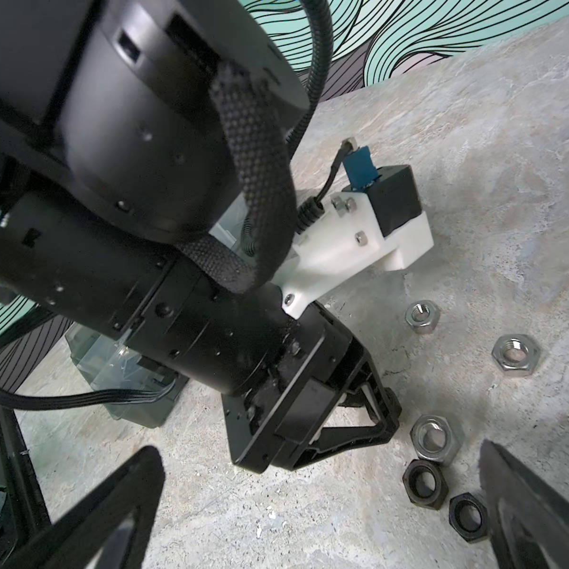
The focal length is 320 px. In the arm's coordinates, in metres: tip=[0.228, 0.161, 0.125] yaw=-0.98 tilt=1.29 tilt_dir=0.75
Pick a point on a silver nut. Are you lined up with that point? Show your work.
Silver nut: pixel (515, 352)
Going straight down, the gripper lands at: (424, 530)
Error right in the picture ≈ 0.076 m
Error up in the picture ≈ 0.078 m
Picture right, in the arm's axes = (cos(yaw), sin(yaw)) = (cos(-0.98), sin(-0.98)) = (0.557, -0.830)
Picture up, in the arm's axes = (-sin(yaw), cos(yaw)) = (0.830, 0.557)
Move = error right * picture right + error up * picture up = 0.076 * (0.557, -0.830) + 0.078 * (0.830, 0.557) = (0.107, -0.020) m
Goal = tip + move = (0.228, 0.161) + (0.107, -0.020) = (0.335, 0.141) m
Length of the move = sqrt(0.107^2 + (-0.020)^2) = 0.109 m
Lined up (within 0.02 m)? 0.109 >= 0.02, so no
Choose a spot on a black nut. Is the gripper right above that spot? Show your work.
Black nut: pixel (426, 496)
Going straight down, the gripper lands at: (424, 530)
Error right in the picture ≈ 0.006 m
Error up in the picture ≈ 0.014 m
Picture right, in the arm's axes = (cos(yaw), sin(yaw)) = (cos(-0.98), sin(-0.98)) = (0.557, -0.830)
Picture up, in the arm's axes = (-sin(yaw), cos(yaw)) = (0.830, 0.557)
Move = error right * picture right + error up * picture up = 0.006 * (0.557, -0.830) + 0.014 * (0.830, 0.557) = (0.015, 0.003) m
Goal = tip + move = (0.228, 0.161) + (0.015, 0.003) = (0.243, 0.164) m
Length of the move = sqrt(0.015^2 + 0.003^2) = 0.015 m
Lined up (within 0.02 m)? 0.015 < 0.02, so yes
